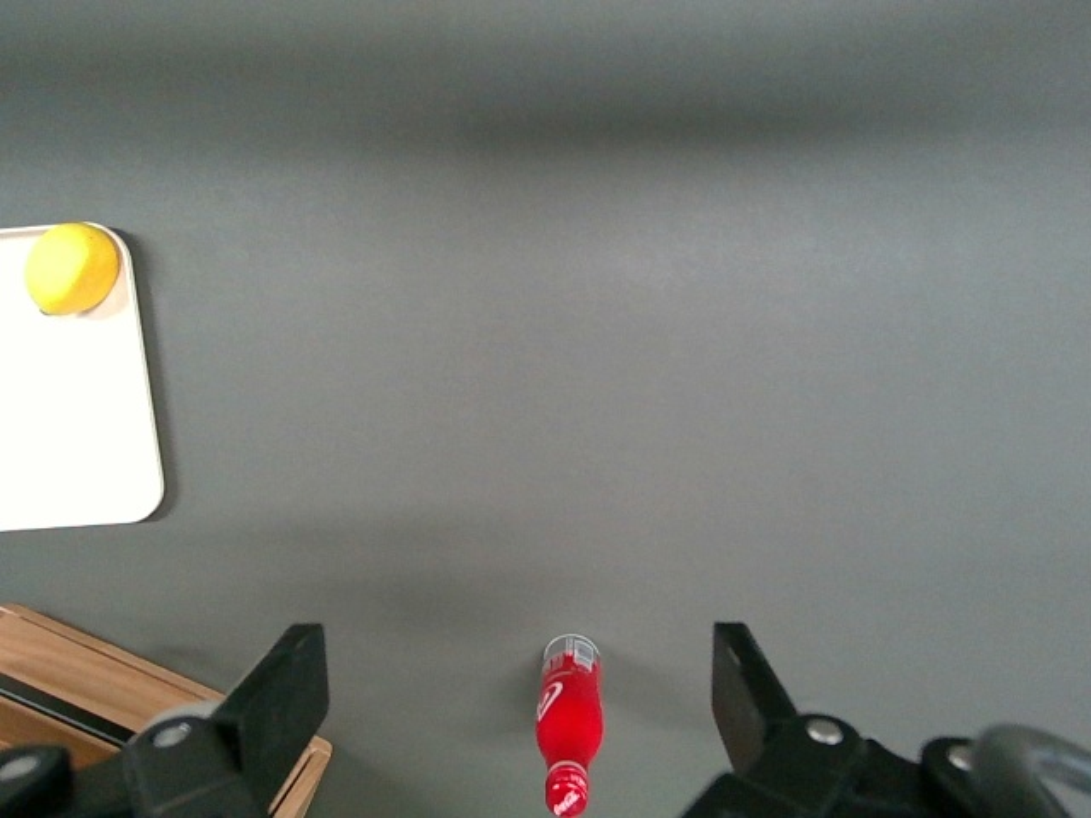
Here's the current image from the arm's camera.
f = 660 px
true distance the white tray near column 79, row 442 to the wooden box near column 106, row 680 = 211 mm.
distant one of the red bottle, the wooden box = The wooden box.
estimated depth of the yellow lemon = 525 mm.
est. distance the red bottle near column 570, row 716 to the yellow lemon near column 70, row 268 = 530 mm.
